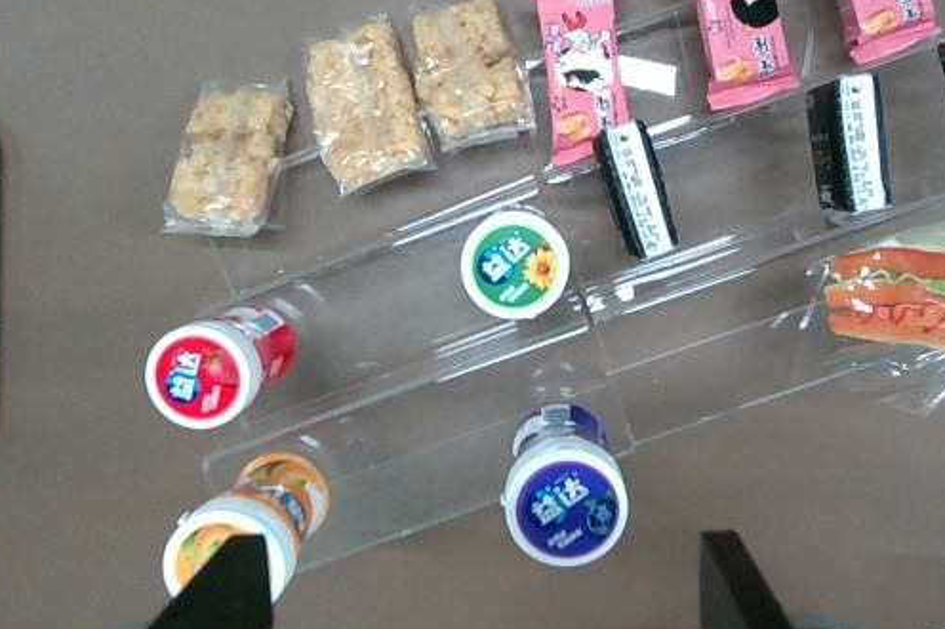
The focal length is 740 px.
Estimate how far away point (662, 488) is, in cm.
56.0
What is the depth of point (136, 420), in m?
0.557
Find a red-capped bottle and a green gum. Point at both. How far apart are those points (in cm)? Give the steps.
Red-capped bottle: pixel (218, 366), depth ≈ 37.9 cm
Green gum: pixel (519, 262), depth ≈ 37.5 cm
Offset across the image ≈ 16.5 cm
Depth offset = 37.9 - 37.5 = 0.4 cm
Straight-line distance = √(offset across the image² + depth offset²) = √(16.5² + 0.4²) = 16.5 cm
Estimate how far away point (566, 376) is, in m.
0.551
